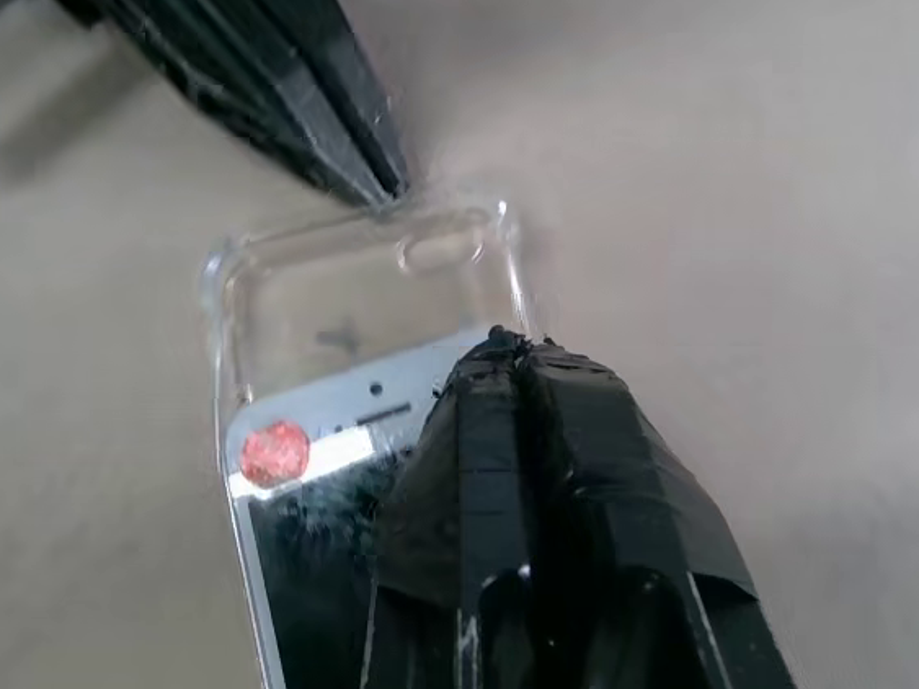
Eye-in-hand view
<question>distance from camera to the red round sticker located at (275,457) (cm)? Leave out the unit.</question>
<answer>10.1</answer>
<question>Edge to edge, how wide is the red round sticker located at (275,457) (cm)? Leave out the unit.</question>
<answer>1.1</answer>
